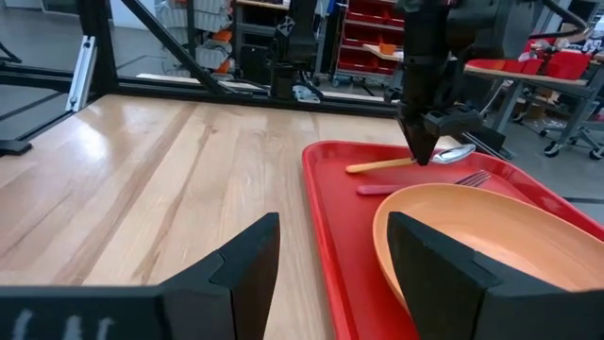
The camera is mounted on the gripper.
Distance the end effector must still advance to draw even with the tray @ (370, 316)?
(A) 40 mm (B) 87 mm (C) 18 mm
(B) 87 mm

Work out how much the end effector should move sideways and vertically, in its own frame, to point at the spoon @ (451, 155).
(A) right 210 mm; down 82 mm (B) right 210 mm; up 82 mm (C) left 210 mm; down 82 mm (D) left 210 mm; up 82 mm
(A) right 210 mm; down 82 mm

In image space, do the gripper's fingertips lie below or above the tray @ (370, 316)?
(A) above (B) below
(A) above

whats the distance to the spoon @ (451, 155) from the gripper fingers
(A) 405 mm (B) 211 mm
(A) 405 mm

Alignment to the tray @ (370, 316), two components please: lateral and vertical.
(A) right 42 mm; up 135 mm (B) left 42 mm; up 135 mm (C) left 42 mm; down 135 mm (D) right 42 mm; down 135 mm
(D) right 42 mm; down 135 mm

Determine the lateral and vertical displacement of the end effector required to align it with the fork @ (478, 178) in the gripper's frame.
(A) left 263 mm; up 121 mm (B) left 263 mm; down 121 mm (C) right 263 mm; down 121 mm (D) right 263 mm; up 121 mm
(C) right 263 mm; down 121 mm

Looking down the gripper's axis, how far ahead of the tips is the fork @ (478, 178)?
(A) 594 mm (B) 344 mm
(B) 344 mm

